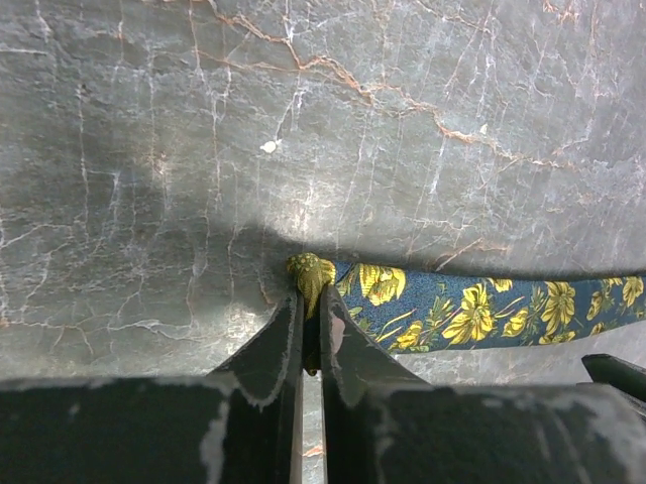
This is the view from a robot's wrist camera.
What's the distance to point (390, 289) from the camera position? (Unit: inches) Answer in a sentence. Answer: Relative to the camera, point (390, 289) sits at a depth of 7 inches.
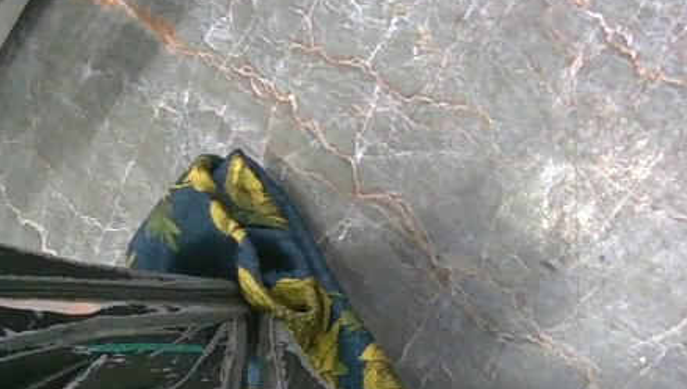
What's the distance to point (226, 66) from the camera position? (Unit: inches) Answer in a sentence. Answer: Relative to the camera, point (226, 66) sits at a depth of 7 inches.
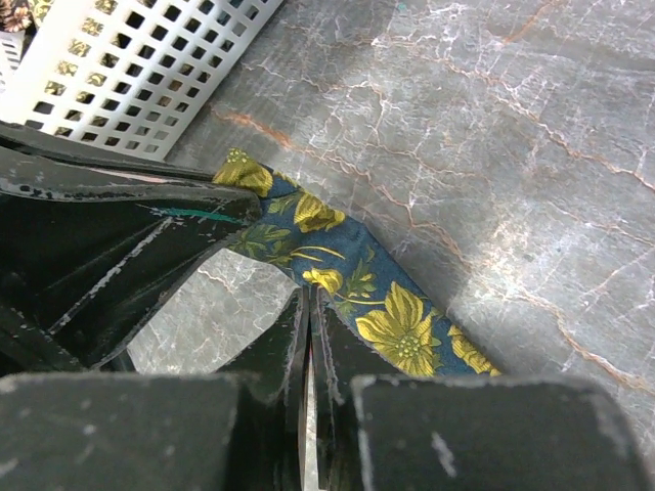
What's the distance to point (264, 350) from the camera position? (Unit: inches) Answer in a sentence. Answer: Relative to the camera, point (264, 350) sits at a depth of 4 inches.
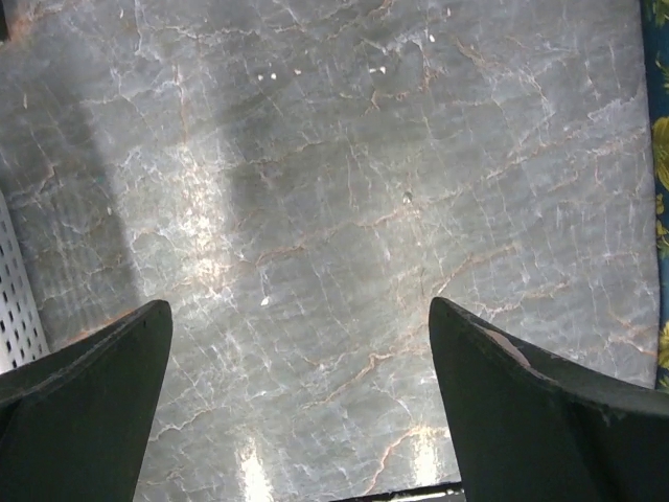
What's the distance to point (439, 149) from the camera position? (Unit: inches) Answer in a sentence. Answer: Relative to the camera, point (439, 149) sits at a depth of 11 inches.
